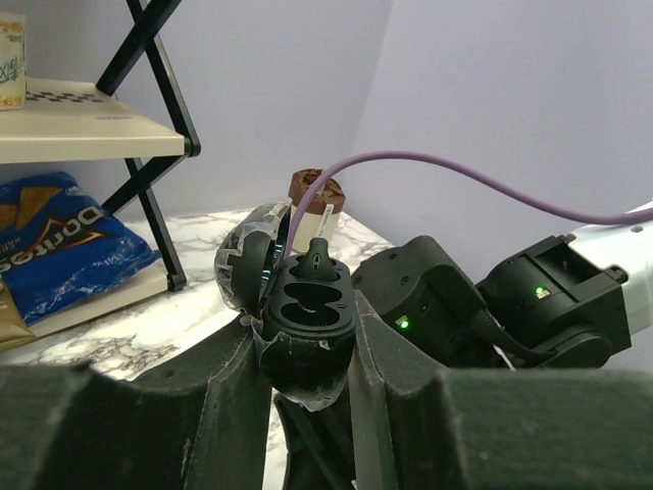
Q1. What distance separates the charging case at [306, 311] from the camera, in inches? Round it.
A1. It's about 4 inches away.

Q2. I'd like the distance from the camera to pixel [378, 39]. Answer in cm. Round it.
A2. That's 90 centimeters.

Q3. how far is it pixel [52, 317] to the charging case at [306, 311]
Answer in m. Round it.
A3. roughly 0.46 meters

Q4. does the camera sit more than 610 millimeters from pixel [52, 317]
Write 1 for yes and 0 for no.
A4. 0

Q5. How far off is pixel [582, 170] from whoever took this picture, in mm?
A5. Approximately 673 millimeters.

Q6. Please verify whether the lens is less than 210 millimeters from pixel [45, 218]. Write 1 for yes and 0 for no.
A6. 0

